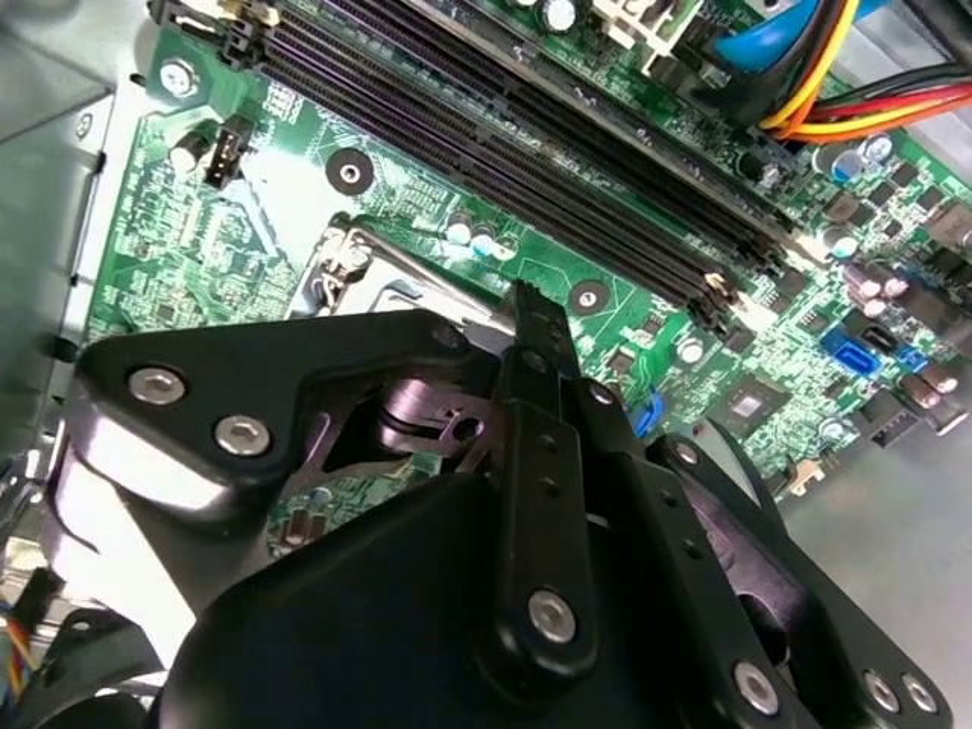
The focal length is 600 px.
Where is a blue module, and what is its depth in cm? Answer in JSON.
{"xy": [839, 342], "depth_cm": 18.1}
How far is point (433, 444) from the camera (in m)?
0.12
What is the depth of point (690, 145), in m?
0.15
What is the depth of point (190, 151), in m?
0.14
